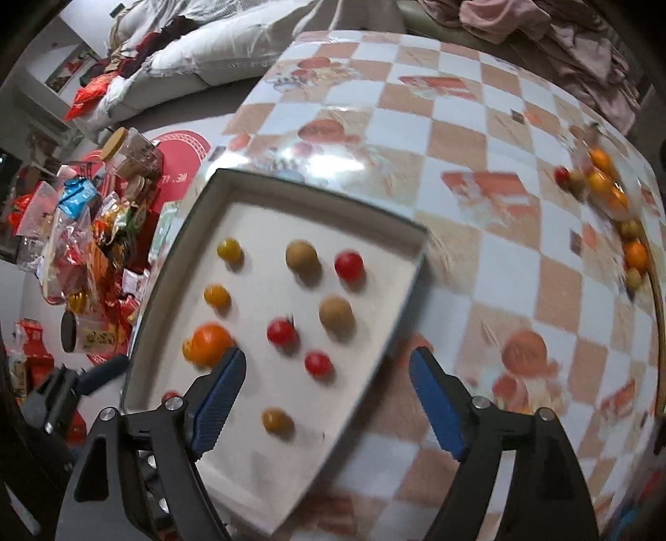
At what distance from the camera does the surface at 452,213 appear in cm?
Approx. 20.1 centimetres.
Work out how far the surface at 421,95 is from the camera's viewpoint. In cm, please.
Approx. 23.4 centimetres.
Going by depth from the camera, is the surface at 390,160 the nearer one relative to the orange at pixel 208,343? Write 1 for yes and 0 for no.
0
